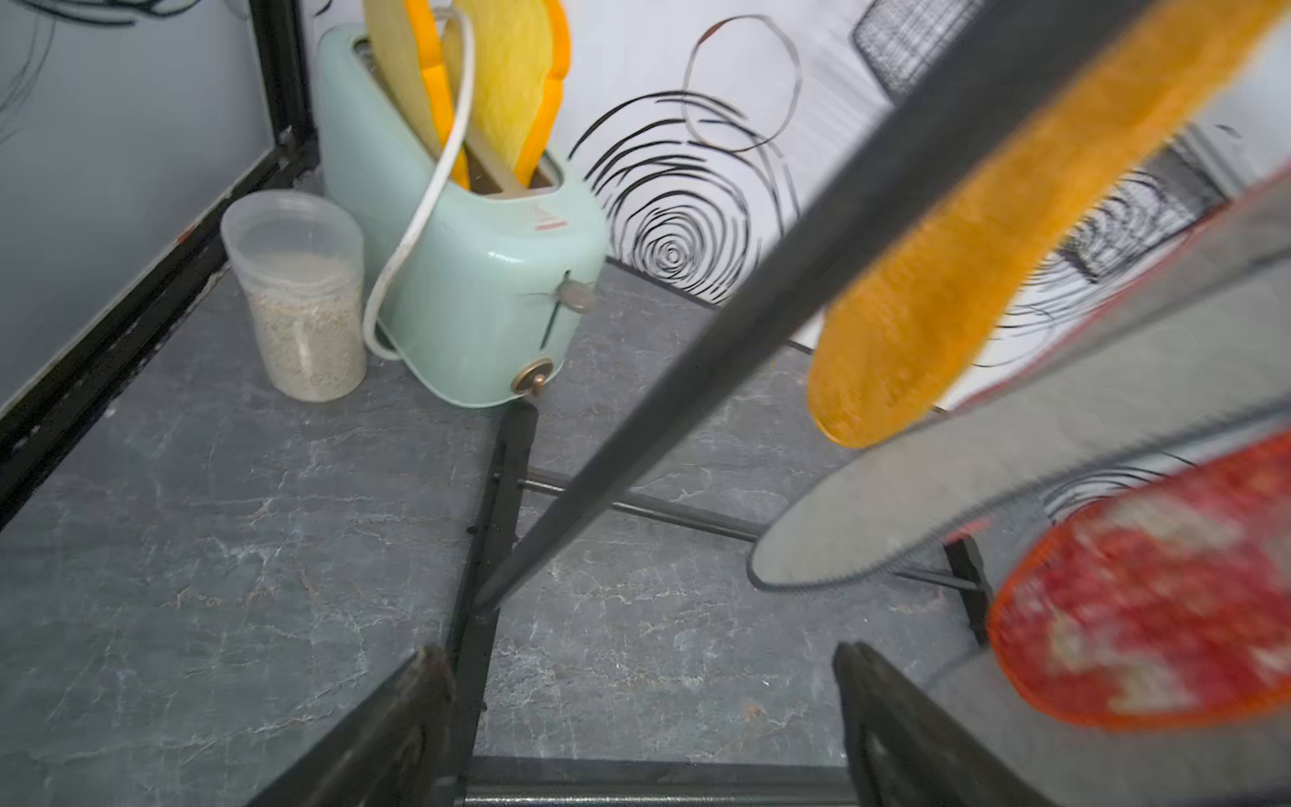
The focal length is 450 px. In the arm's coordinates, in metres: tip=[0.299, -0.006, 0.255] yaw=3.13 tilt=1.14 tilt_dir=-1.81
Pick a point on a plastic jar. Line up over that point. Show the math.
Plastic jar: pixel (293, 242)
Going straight down, the gripper lands at: (460, 717)
Error right in the image ≈ -0.154 m
Error up in the image ≈ 0.205 m
Image right, in the arm's axes = (cos(yaw), sin(yaw)) = (cos(3.13), sin(3.13)) = (-1.000, 0.012)
Image up, in the arm's axes = (-sin(yaw), cos(yaw)) = (-0.012, -1.000)
Move = error right × image right + error up × image up = -0.154 × (-1.000, 0.012) + 0.205 × (-0.012, -1.000) = (0.152, -0.207) m
New position = tip + move = (0.299, -0.006) + (0.152, -0.207) = (0.451, -0.213) m
Length of the move = √(0.152² + (-0.207)²) = 0.257 m
Lined up to begin with (within 0.02 m)? 0.257 ≥ 0.02, so no
